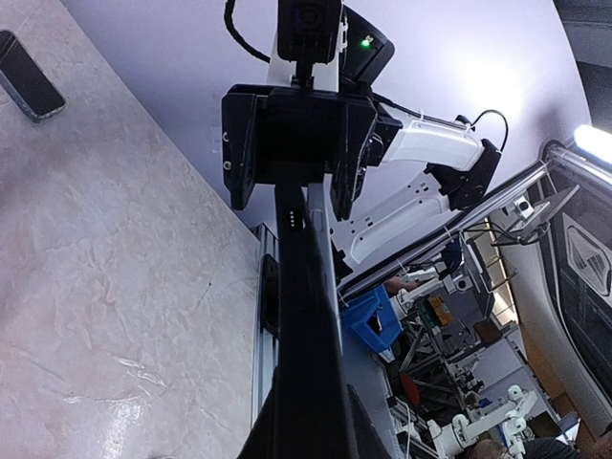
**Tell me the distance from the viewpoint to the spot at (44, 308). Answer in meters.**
Roughly 0.203 meters.

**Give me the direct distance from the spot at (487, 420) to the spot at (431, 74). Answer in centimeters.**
About 98.9 centimeters apart.

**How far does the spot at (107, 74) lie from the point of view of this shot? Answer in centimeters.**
47.5 centimeters, roughly.

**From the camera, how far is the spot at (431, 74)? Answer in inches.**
Approximately 24.8 inches.

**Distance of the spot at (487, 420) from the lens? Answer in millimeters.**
Its depth is about 833 millimeters.

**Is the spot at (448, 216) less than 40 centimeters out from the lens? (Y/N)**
N

